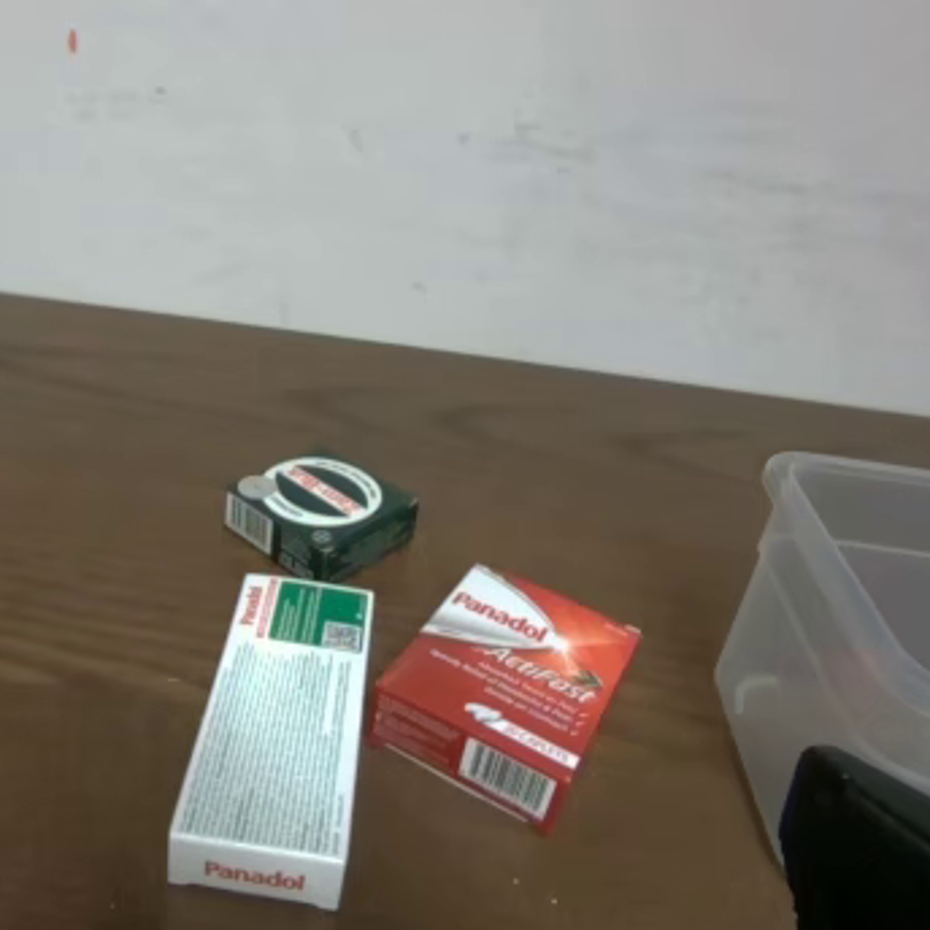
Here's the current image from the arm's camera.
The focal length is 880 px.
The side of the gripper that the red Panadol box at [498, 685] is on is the right.
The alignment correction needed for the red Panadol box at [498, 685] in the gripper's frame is 5.2 centimetres to the right and 12.0 centimetres down.
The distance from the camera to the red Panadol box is 30.1 centimetres.
